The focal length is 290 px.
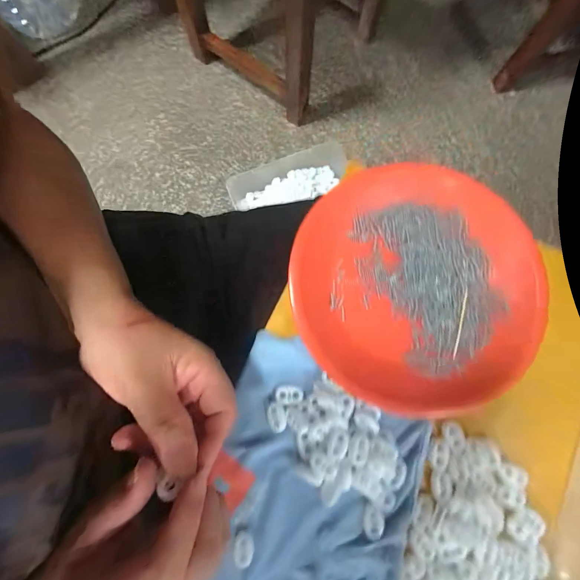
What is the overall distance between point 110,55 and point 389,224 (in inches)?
47.56

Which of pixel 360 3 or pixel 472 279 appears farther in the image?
pixel 360 3

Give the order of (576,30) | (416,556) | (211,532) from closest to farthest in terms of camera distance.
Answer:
(211,532)
(416,556)
(576,30)

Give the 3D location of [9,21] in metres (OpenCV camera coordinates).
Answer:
(-0.865, -0.829, 0.882)

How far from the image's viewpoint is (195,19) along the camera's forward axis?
939 mm

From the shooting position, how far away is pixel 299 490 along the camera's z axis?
22.0 centimetres

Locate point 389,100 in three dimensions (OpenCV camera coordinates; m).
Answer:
(0.309, -0.589, 0.888)

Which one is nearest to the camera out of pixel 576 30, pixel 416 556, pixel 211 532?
pixel 211 532

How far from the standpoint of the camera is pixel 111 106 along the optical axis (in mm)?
909

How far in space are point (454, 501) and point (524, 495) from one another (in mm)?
54

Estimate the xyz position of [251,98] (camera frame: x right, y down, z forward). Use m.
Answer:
(-0.117, -0.589, 0.877)

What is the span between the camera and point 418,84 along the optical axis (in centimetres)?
90.5

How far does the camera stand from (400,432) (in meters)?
0.22

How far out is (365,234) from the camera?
250 millimetres

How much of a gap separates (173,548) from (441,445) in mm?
194

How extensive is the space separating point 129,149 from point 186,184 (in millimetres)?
220

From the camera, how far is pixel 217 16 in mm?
933

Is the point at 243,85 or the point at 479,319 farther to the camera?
the point at 243,85

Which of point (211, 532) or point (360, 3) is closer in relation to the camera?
point (211, 532)

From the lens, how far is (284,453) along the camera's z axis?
0.737 ft

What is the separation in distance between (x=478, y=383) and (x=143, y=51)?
1.28 m

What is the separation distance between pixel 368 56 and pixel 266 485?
3.798 feet

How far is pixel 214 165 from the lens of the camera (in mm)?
850
